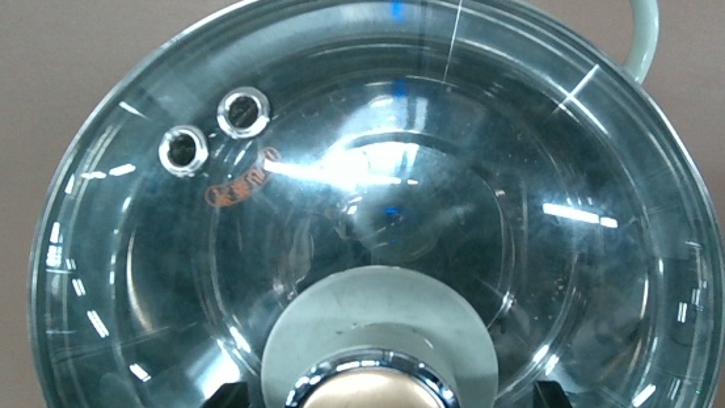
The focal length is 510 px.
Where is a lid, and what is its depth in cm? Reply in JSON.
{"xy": [333, 127], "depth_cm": 17.9}
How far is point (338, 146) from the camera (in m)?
0.181
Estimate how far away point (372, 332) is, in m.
0.136
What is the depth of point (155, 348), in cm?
18.4
